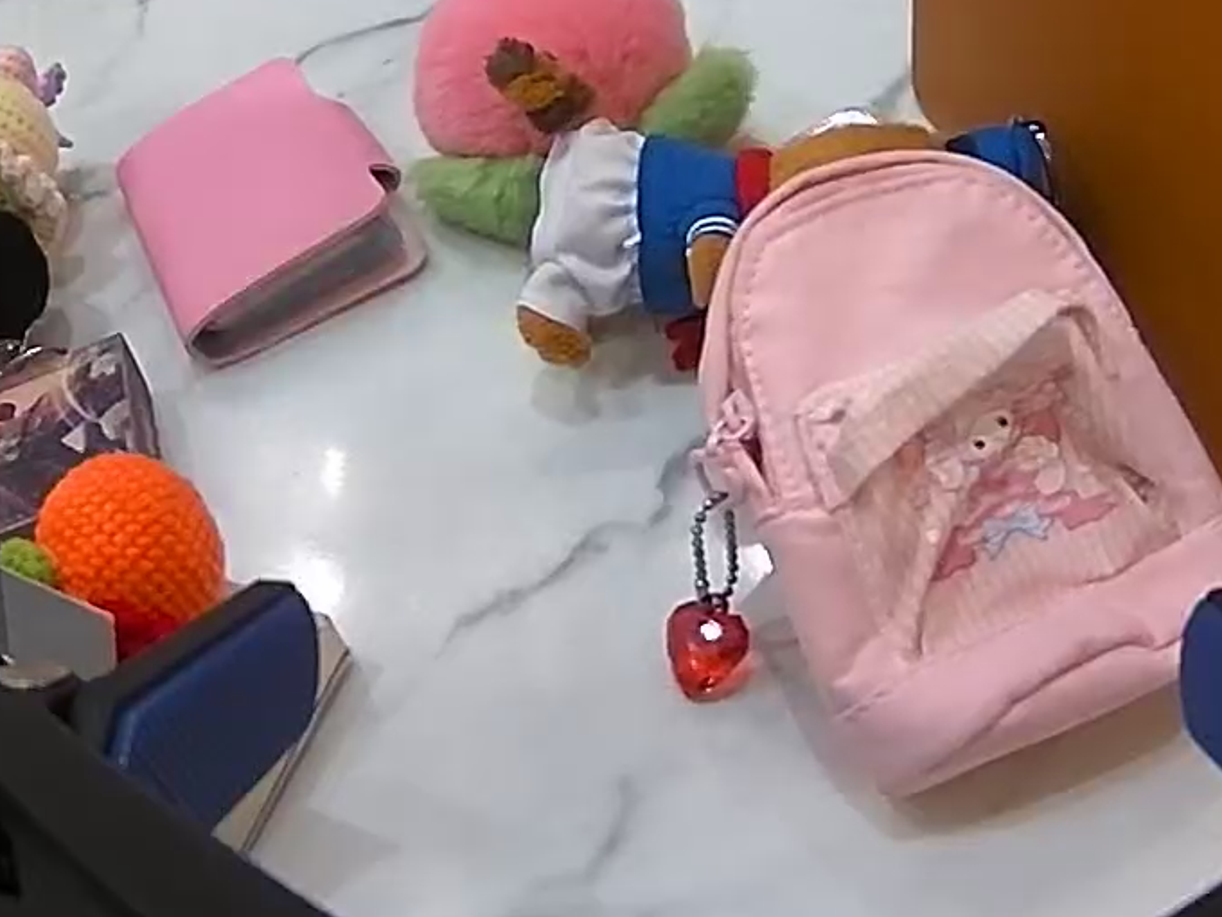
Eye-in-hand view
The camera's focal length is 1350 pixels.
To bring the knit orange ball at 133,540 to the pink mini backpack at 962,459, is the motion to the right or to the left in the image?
right
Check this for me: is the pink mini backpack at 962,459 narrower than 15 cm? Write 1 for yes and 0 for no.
1
